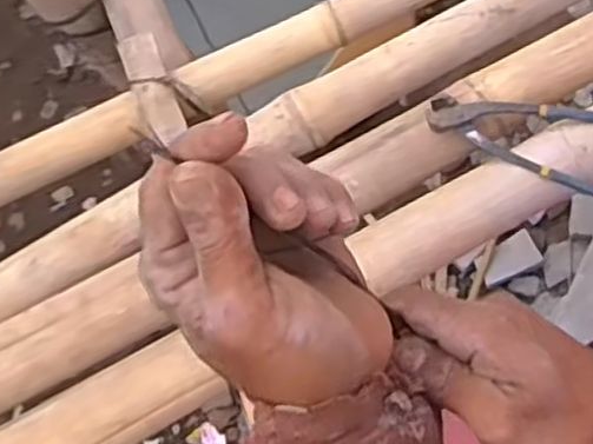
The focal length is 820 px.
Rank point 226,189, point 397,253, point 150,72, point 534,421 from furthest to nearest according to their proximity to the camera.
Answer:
point 150,72 > point 397,253 > point 534,421 > point 226,189

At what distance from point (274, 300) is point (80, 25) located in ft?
2.36

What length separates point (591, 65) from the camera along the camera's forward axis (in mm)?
714

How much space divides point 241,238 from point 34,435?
1.613 ft

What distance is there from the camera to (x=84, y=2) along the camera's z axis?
923 millimetres

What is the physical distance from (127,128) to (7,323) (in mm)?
189

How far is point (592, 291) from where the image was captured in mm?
2200

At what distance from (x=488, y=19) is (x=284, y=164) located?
19.08 inches

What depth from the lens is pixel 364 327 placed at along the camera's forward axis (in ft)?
1.10

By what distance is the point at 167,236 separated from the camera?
1.017 feet

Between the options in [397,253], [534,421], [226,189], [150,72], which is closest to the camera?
[226,189]

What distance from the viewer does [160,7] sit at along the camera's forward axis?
907mm

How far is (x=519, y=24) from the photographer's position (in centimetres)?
73.8

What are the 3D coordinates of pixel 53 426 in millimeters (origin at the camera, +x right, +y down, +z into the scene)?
(-176, 153, 725)

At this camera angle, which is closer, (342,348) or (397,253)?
(342,348)

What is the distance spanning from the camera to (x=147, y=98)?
794mm

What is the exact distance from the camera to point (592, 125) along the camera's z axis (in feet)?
2.19

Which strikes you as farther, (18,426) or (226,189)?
(18,426)

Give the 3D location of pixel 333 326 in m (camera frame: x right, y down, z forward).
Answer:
(0.015, 0.037, 0.306)

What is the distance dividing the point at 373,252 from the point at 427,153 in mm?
107

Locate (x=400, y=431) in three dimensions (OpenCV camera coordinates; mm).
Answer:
(43, 83, 338)

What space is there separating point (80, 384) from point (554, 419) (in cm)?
47.0

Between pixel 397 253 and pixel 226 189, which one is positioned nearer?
pixel 226 189
